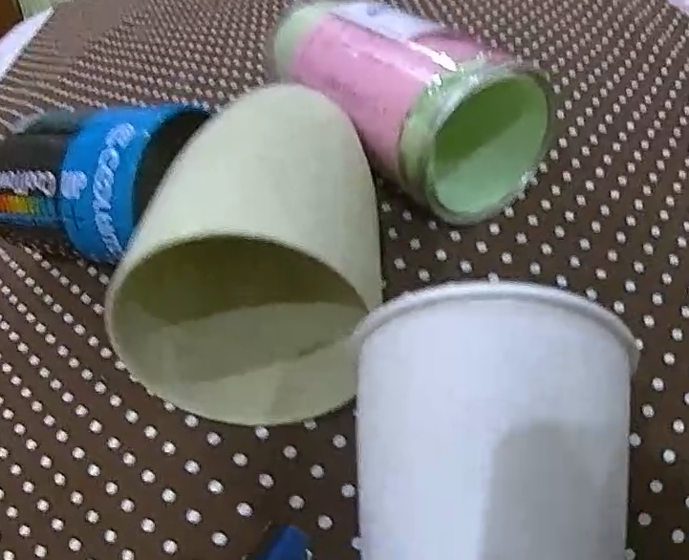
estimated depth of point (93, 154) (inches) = 8.2
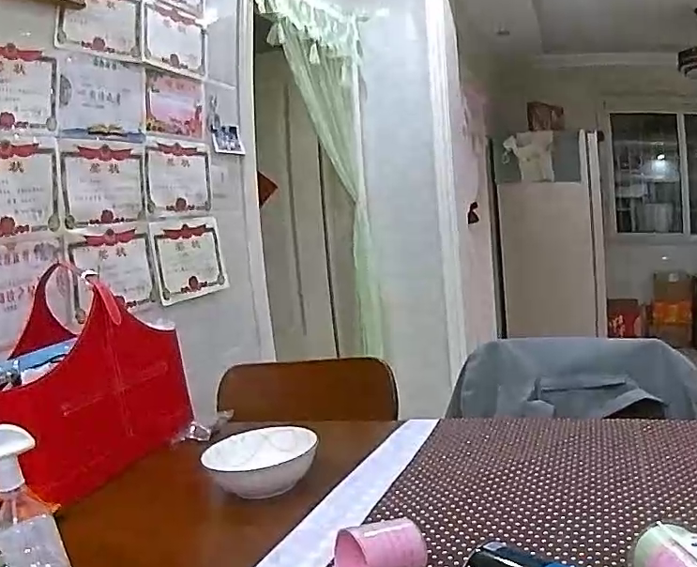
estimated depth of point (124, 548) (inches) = 25.1
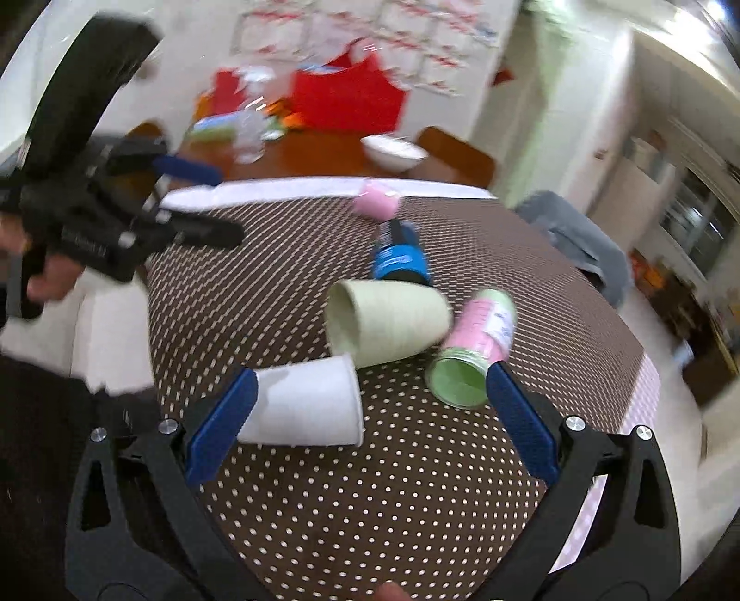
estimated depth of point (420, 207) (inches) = 22.8
